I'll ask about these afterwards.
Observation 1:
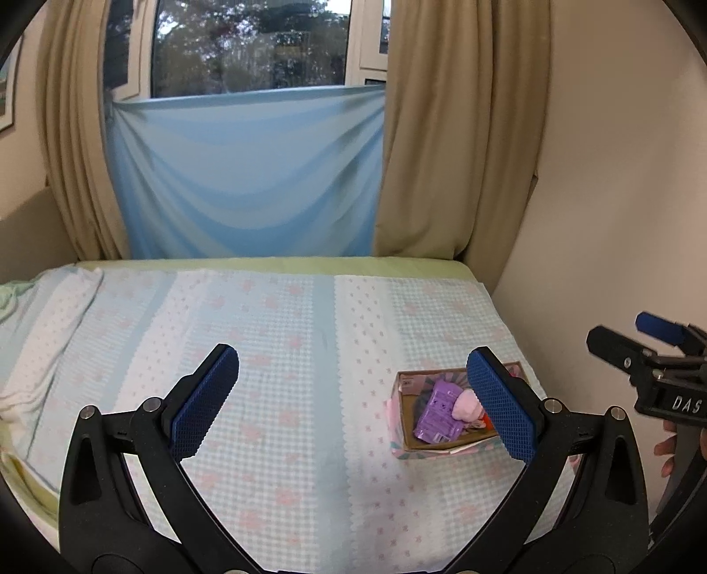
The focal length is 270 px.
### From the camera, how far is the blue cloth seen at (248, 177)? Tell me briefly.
I'd say 100.1 centimetres.

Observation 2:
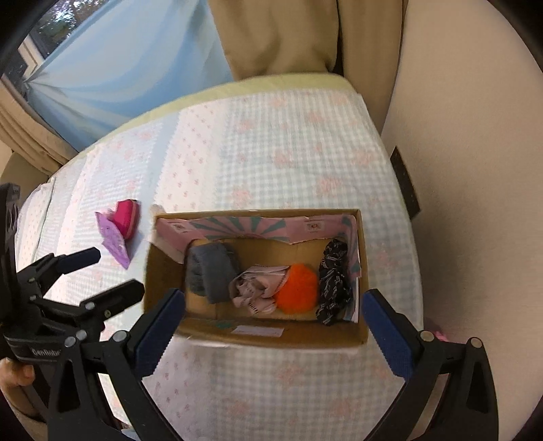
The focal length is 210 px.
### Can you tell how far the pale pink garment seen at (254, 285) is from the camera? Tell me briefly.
Maybe 27.7 centimetres.

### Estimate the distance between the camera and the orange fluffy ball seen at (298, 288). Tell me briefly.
Its depth is about 27.0 centimetres.

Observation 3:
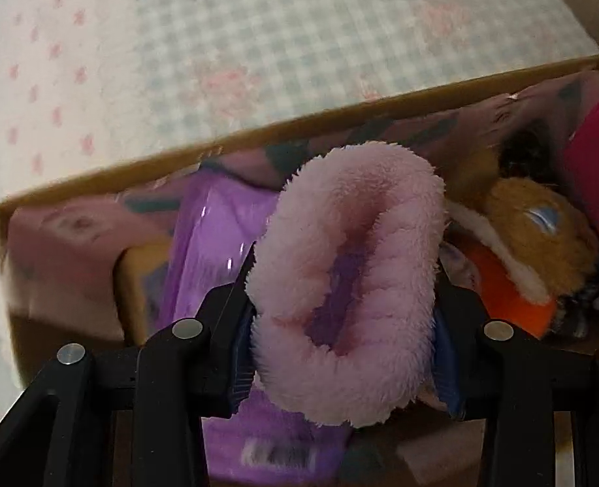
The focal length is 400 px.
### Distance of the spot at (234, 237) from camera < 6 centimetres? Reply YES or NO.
NO.

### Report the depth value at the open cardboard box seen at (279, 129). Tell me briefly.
Roughly 14.8 centimetres from the viewpoint.

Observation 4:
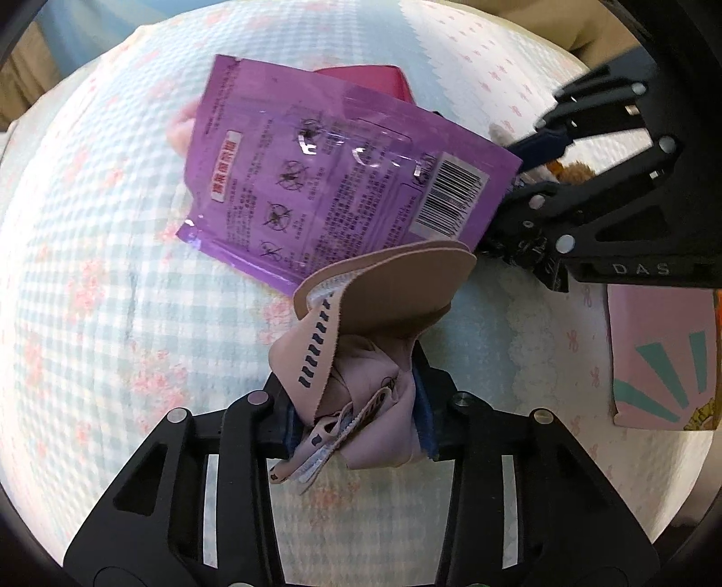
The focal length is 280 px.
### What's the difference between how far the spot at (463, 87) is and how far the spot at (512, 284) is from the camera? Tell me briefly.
5.2 centimetres.

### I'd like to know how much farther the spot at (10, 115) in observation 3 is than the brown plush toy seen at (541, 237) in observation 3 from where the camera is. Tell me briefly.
The spot at (10, 115) in observation 3 is 10.0 centimetres farther back.

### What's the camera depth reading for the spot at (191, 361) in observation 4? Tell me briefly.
The spot at (191, 361) in observation 4 sits about 11.2 centimetres away.

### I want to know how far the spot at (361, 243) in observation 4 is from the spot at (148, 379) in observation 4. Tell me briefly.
Looks like 12.9 centimetres.

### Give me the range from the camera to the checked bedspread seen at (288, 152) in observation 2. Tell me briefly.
Approximately 41.5 centimetres.

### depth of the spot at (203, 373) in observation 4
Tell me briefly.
About 11.2 centimetres from the camera.

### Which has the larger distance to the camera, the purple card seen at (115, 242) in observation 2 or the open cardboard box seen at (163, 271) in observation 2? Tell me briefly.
The purple card is the more distant one.

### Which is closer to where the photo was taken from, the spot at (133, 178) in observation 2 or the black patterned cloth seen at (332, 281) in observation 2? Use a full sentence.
It looks like the black patterned cloth seen at (332, 281) in observation 2 is nearer.

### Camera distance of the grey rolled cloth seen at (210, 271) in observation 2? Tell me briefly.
It's about 29.1 centimetres away.

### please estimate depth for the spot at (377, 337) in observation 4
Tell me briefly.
Looks like 9.6 centimetres.

